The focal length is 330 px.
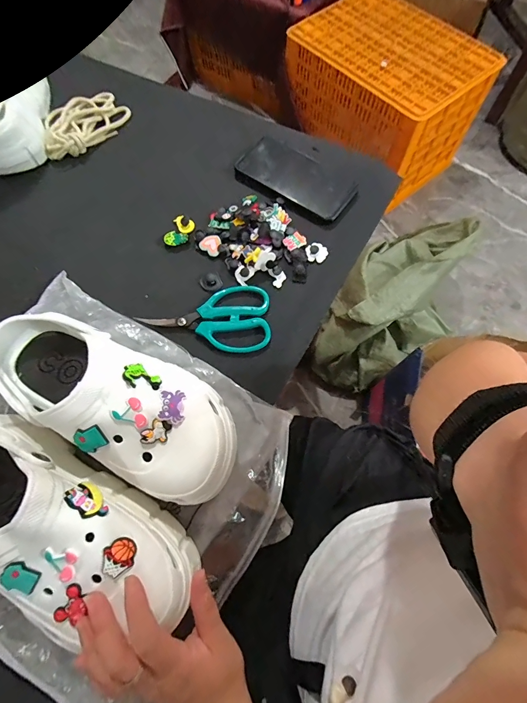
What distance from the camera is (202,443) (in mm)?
281

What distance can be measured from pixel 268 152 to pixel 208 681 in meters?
0.582

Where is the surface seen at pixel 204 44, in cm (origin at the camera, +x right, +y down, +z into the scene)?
(-26.8, -138.7, 150.7)

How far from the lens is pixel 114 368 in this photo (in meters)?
0.279

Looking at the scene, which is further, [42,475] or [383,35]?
[383,35]

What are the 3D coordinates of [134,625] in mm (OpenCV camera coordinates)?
(-90, 191, 232)

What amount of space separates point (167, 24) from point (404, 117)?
1192 mm

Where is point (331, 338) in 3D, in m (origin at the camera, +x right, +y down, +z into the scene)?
(0.211, -0.041, 1.040)

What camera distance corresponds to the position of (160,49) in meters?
1.778

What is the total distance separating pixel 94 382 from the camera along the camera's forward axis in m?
0.265

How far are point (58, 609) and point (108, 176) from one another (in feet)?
1.744

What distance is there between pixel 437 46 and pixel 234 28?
79.3cm

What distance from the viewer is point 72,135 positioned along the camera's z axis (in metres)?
0.482

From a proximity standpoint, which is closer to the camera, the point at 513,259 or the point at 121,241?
the point at 121,241

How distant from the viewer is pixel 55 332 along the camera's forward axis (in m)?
0.339

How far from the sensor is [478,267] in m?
1.271

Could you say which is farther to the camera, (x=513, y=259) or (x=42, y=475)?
(x=513, y=259)

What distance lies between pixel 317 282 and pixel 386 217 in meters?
1.128

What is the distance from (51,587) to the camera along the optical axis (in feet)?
0.810

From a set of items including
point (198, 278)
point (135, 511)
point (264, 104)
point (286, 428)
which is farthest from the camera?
point (264, 104)

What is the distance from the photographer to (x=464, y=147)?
4.758 feet

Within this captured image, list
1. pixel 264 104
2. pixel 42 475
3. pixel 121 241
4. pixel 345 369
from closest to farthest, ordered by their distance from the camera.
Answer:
pixel 42 475, pixel 121 241, pixel 345 369, pixel 264 104

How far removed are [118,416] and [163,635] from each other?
162 mm
